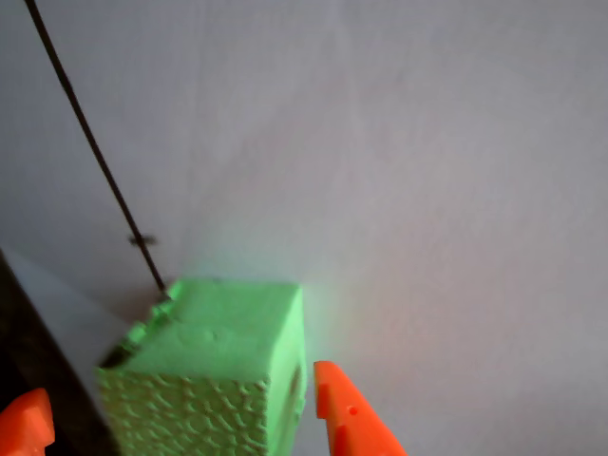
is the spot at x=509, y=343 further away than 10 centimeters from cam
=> yes
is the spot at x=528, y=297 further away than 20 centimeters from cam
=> no
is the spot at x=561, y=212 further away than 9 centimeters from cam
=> yes
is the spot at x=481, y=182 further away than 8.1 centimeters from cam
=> yes
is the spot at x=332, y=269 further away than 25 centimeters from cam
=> no
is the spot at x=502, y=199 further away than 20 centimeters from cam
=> no
